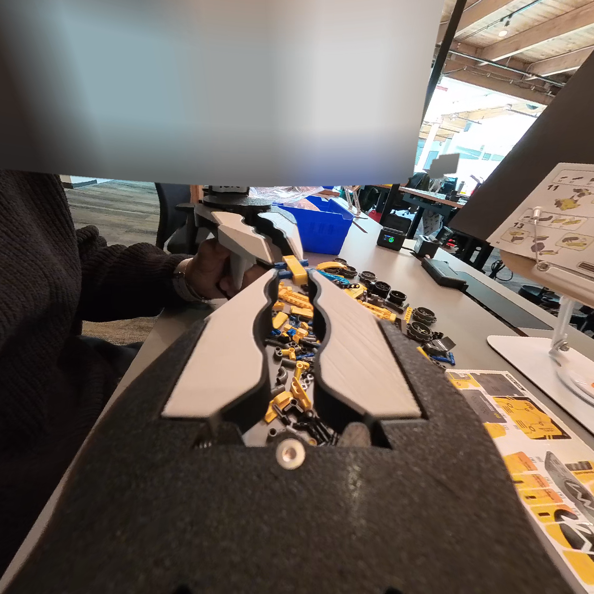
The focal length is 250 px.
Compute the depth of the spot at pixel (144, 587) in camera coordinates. 3.7 centimeters
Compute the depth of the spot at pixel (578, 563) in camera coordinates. 17.2 centimeters
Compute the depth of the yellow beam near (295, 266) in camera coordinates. 16.6 centimeters
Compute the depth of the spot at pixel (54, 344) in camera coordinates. 22.9 centimeters
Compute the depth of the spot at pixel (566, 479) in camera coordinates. 22.3 centimeters
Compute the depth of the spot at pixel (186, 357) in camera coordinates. 7.9 centimeters
